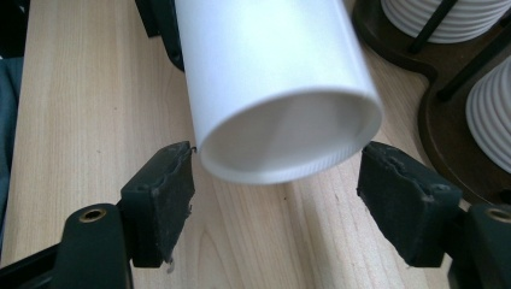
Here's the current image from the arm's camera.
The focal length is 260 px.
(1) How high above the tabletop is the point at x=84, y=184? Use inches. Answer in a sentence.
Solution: It's 0.0 inches up.
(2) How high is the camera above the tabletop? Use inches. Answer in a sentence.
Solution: The camera is at 6.2 inches.
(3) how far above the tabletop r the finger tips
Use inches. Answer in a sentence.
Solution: I'd estimate 2.0 inches.
